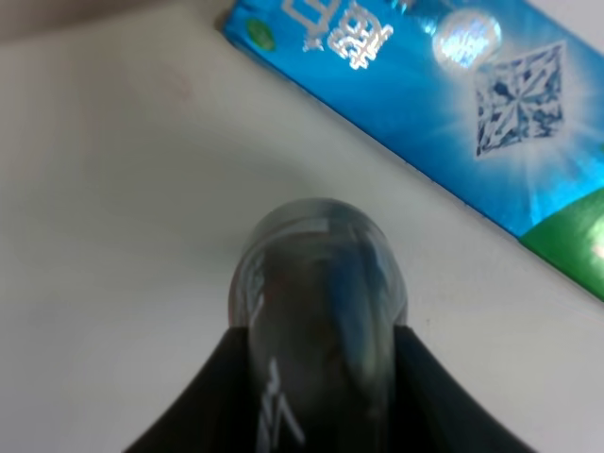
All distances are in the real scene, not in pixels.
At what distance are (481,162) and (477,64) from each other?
2.8 centimetres

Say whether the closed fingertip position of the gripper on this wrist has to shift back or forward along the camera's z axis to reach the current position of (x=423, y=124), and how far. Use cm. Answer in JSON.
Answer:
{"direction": "forward", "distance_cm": 5.2}

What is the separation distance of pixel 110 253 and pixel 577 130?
0.181 meters

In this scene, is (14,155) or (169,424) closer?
(169,424)

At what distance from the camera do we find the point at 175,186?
0.764 ft

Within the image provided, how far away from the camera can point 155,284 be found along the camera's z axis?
242mm

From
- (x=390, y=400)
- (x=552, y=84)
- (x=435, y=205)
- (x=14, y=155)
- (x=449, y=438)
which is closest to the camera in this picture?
(x=449, y=438)

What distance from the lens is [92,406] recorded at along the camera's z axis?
0.839 feet

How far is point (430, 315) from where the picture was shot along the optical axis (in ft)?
0.738

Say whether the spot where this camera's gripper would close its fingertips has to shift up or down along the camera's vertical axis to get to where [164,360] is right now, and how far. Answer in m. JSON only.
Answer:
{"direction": "down", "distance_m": 0.027}

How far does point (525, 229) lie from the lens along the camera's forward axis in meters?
0.173

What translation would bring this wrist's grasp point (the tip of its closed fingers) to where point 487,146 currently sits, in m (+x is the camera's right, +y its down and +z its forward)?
(0.051, -0.053, 0.050)

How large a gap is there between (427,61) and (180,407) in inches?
4.85

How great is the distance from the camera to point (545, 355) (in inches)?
8.68

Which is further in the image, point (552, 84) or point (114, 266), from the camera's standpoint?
point (114, 266)

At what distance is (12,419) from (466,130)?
0.233m

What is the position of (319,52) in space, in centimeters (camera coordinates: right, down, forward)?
(0.4, -5.2, 17.3)

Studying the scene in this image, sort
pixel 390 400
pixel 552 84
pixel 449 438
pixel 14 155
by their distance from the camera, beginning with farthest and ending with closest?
pixel 14 155
pixel 552 84
pixel 390 400
pixel 449 438

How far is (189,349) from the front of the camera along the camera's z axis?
0.801 ft

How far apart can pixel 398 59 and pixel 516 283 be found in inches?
3.94

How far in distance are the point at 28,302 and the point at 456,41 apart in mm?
203

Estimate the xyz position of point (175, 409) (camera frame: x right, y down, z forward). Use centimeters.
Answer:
(-1.9, 2.7, 8.7)

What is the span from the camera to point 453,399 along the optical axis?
3.52 inches

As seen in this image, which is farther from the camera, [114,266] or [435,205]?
[114,266]

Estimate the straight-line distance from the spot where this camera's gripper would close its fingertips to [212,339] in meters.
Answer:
0.129

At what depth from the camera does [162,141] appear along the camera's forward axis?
0.755 feet

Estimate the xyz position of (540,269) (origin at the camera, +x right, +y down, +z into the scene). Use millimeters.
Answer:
(87, 16, 215)
